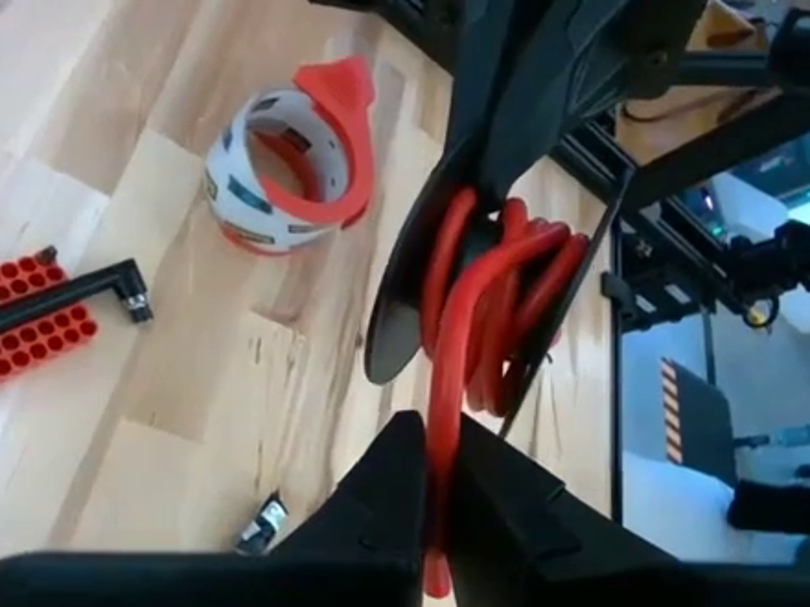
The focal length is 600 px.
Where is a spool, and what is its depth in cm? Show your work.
Location: (306, 120)
Edges: (208, 194), (369, 130)
Apparent size = √((369 - 208)² + (194 - 130)²) = 173 px
Actual size ≈ 10.3 cm
Distance from the camera = focal length × actual size / apparent size = 600 × 10.3 / 173 = 35.7 cm
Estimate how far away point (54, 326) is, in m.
0.267
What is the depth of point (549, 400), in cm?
49.3
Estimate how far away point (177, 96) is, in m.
0.355
